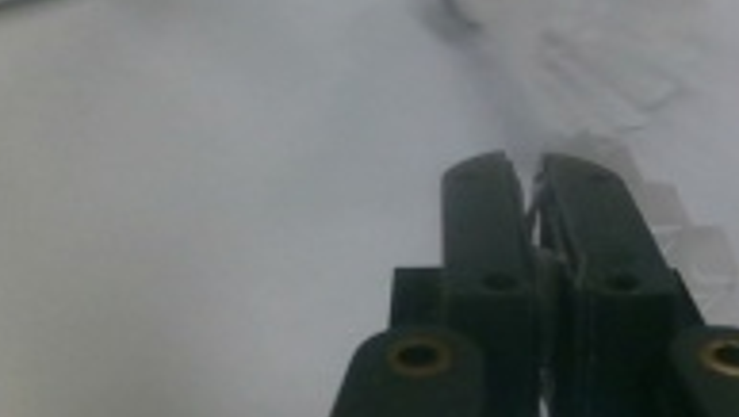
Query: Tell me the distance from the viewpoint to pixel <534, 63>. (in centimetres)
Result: 23.2 cm
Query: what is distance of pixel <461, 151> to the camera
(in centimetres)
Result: 21.6 cm
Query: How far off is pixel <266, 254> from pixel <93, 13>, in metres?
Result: 0.113 m
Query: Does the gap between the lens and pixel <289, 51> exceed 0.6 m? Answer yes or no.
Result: no
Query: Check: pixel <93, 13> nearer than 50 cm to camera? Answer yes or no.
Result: yes
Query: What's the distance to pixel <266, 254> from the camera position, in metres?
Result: 0.199 m
